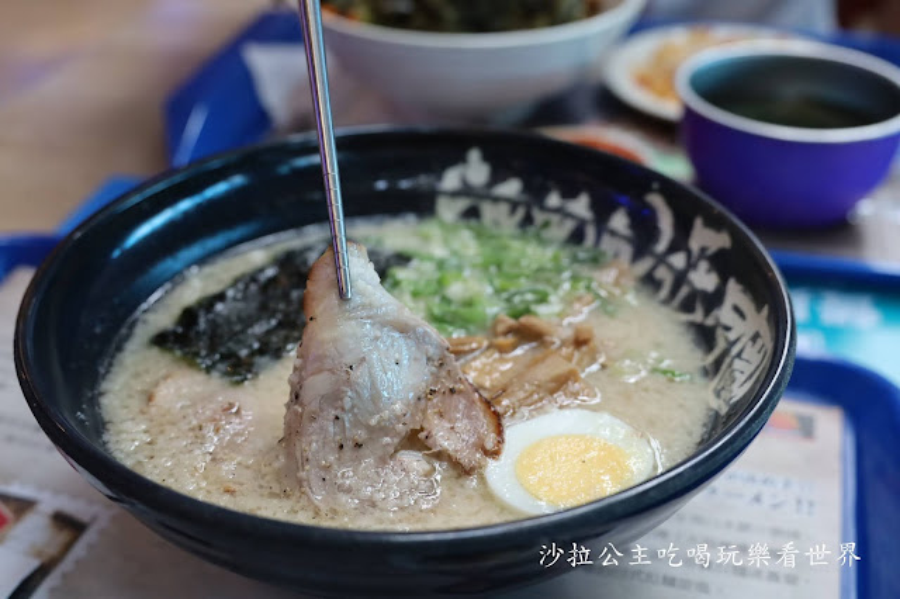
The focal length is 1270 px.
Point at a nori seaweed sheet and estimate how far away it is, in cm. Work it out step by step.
Location: (252, 318)
Endpoints: (176, 355), (398, 253)
Size in the image = √((398 - 176)² + (355 - 253)²) = 244 px
Physical size ≈ 8.4 cm
Distance = focal length · physical size / size in the image = 1270 · 8.4 / 244 = 43.7 cm
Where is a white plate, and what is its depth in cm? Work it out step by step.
Location: (647, 49)
Endpoints: (608, 86), (796, 34)
Size in the image = √((796 - 608)² + (86 - 34)²) = 195 px
Physical size ≈ 10.5 cm
Distance = focal length · physical size / size in the image = 1270 · 10.5 / 195 = 68.4 cm
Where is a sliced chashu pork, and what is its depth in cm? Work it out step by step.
Location: (377, 398)
Endpoints: (326, 252), (414, 502)
Size in the image = √((414 - 326)² + (502 - 252)²) = 265 px
Physical size ≈ 7.5 cm
Distance = focal length · physical size / size in the image = 1270 · 7.5 / 265 = 35.9 cm
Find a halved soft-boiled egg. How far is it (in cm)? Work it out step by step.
Location: (568, 460)
Endpoints: (485, 475), (651, 447)
Size in the image = √((651 - 485)² + (475 - 447)²) = 168 px
Physical size ≈ 4.9 cm
Distance = focal length · physical size / size in the image = 1270 · 4.9 / 168 = 37.0 cm
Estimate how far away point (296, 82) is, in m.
0.651
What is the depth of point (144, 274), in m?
0.439
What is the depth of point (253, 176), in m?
0.462
